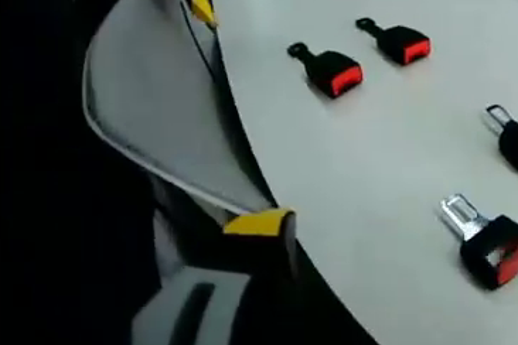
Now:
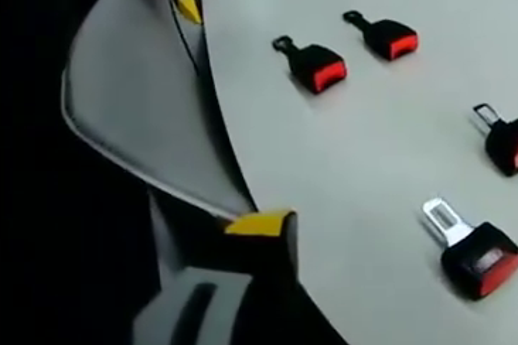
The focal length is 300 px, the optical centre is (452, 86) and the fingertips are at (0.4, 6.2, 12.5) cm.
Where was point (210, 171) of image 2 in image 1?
[231, 172]
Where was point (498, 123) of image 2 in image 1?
[511, 123]
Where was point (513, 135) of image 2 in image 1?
out of view
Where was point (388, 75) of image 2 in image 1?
[402, 80]
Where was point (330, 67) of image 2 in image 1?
[346, 72]
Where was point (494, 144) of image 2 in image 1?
[507, 143]
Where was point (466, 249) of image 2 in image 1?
[483, 242]
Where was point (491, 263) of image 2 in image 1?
[507, 254]
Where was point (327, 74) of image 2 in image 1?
[344, 79]
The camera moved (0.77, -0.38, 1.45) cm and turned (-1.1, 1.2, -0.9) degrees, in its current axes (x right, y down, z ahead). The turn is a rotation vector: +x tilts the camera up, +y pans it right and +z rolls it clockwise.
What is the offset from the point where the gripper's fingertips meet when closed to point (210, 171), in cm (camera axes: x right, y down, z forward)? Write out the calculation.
Same point in image 1: (231, 172)
Lens distortion: too large to triangulate
Depth by eye ≈ 20.8 cm
Right of the camera ≈ -23.2 cm
Down from the camera ≈ 8.2 cm
Offset = (right, down, depth) - fingertips = (-23.2, 8.2, 20.8) - (0.4, 6.2, 12.5) = (-23.6, 2.0, 8.3) cm
Between the fingers? no
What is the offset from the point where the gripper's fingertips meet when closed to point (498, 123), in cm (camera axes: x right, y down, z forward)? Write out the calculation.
Same point in image 1: (511, 123)
Lens distortion: small
Corrected for the turn = (511, 123) rotated by (1.1, -1.2, 0.9) degrees = (504, 118)
Disparity in x = 504 - 498 = 6 px, too small to triangulate
Depth by eye ≈ 30.2 cm
Right of the camera = (x - centre x) × depth / focal length = (498 - 452) × 30.2 / 300 = 4.6 cm
Down from the camera = (y - centre y) × depth / focal length = (123 - 86) × 30.2 / 300 = 3.7 cm
Offset = (right, down, depth) - fingertips = (4.6, 3.7, 30.2) - (0.4, 6.2, 12.5) = (4.2, -2.5, 17.7) cm
Between the fingers? no
